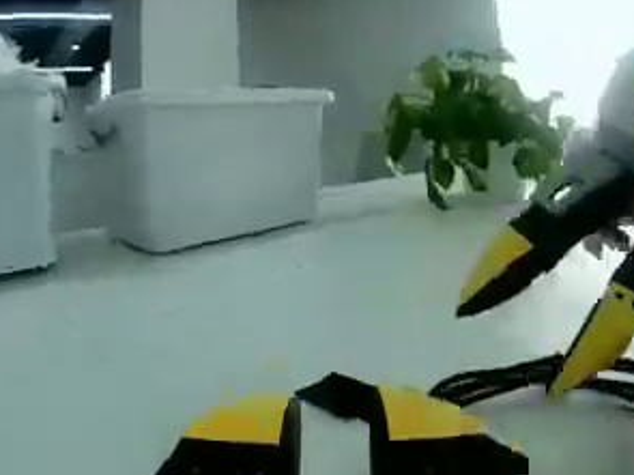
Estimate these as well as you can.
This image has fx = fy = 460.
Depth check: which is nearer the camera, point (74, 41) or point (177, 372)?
Of point (74, 41) and point (177, 372), nearest the camera position is point (177, 372).

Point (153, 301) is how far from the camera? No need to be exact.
Looking through the camera, point (153, 301) is about 0.5 m away.

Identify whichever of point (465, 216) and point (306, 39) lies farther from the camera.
Checking point (465, 216) against point (306, 39), the farther from the camera turns out to be point (306, 39).

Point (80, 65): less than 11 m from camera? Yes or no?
yes

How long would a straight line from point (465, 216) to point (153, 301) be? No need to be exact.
As the crow flies, point (465, 216) to point (153, 301) is 0.6 m.

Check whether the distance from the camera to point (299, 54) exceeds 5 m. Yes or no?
no

